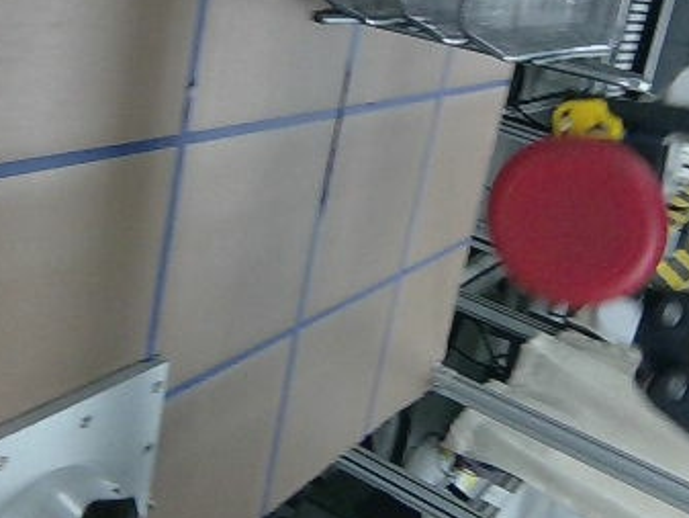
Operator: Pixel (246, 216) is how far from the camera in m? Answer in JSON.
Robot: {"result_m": 0.854}
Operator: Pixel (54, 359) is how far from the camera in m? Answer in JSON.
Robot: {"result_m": 0.702}
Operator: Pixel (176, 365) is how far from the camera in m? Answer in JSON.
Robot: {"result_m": 0.850}
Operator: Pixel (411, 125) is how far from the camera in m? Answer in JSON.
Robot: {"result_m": 1.094}
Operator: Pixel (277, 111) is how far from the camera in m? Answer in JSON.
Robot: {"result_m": 0.832}
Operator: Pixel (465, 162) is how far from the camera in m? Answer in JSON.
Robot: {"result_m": 1.291}
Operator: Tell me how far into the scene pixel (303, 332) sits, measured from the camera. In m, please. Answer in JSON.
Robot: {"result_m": 1.048}
